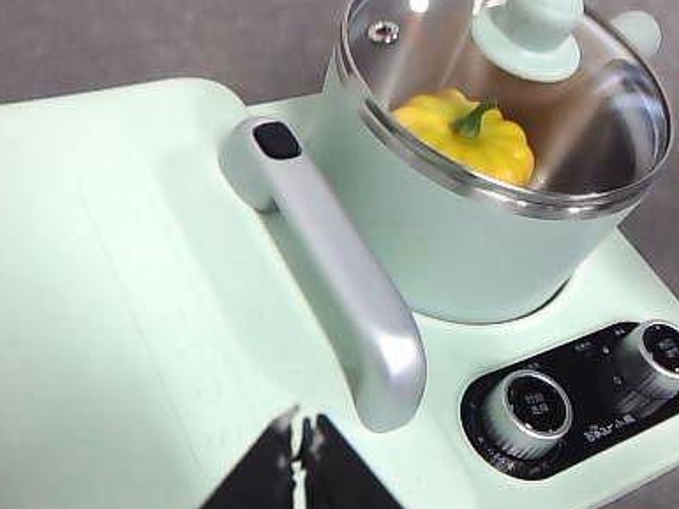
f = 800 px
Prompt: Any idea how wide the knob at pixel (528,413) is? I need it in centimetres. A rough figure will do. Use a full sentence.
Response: The knob at pixel (528,413) measures 4 centimetres across.

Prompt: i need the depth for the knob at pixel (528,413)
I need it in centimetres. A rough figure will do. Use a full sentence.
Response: From where the picture was taken, the knob at pixel (528,413) is about 34 centimetres away.

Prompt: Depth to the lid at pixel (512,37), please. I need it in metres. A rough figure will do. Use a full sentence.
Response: Seen from the camera, the lid at pixel (512,37) lies at a depth of 0.34 metres.

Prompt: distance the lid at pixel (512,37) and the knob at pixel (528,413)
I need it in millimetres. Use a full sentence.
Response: The direct distance between the lid at pixel (512,37) and the knob at pixel (528,413) works out to 159 millimetres.

